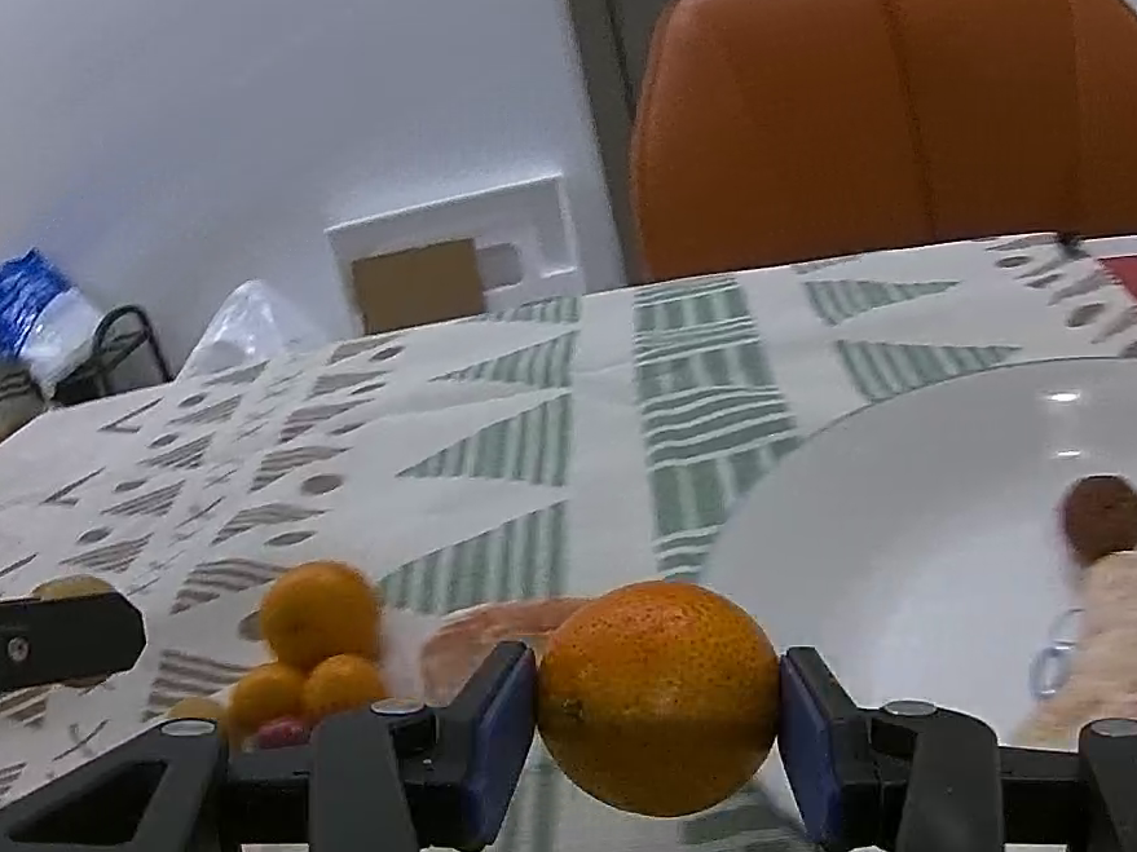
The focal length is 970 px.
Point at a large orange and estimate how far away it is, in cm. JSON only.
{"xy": [659, 679], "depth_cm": 12.4}
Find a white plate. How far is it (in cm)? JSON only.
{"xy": [903, 546], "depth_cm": 26.6}
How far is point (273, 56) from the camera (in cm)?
157.1
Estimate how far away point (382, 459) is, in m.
0.396
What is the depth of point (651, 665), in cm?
12.5
